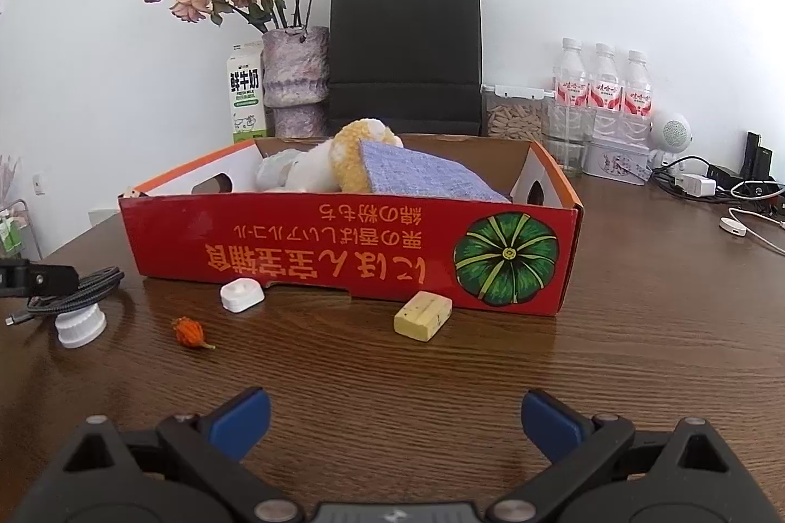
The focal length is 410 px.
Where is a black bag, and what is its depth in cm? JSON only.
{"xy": [403, 34], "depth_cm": 54.8}
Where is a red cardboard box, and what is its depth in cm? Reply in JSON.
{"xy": [198, 223], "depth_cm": 24.9}
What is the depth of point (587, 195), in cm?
46.9
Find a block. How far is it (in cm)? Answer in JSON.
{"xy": [424, 314], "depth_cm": 22.3}
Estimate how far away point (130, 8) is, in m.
0.684
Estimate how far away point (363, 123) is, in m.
0.328
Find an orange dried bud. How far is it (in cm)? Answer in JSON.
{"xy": [188, 331], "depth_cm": 21.3}
